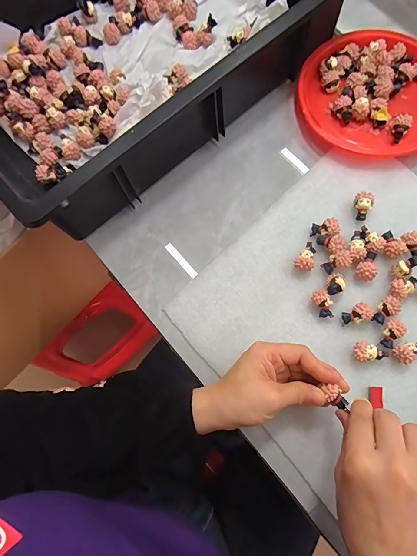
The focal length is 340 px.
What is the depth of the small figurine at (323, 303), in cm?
34.9
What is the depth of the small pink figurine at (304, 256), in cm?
36.3
